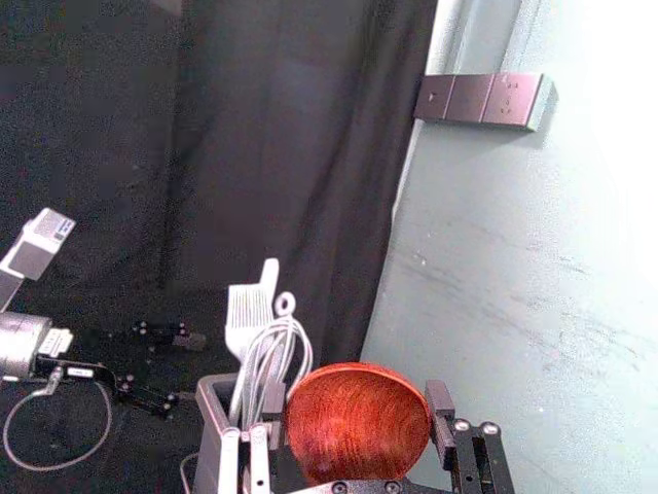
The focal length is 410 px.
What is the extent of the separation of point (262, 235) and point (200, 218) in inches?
5.44

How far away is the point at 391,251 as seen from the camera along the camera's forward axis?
969 millimetres

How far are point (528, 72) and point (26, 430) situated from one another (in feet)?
2.92

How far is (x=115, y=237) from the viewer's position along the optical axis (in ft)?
2.50

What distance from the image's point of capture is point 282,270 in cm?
94.8

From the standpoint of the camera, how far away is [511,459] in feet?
2.31

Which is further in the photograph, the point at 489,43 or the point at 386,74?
the point at 386,74

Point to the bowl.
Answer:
[356, 423]

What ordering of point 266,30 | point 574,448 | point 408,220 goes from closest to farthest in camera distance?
point 574,448
point 266,30
point 408,220

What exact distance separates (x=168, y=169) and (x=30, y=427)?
1.561 feet

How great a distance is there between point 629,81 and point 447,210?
358mm

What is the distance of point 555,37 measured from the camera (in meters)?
0.68

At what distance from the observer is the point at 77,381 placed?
38.7 centimetres

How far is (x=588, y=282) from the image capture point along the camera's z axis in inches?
24.45

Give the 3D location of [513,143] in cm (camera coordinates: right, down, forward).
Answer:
(33.6, -18.9, 73.0)

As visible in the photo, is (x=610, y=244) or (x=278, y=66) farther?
(x=278, y=66)

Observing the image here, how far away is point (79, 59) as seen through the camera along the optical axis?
64.2 centimetres

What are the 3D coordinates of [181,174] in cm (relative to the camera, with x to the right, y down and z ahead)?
(-28.6, -14.3, 78.7)
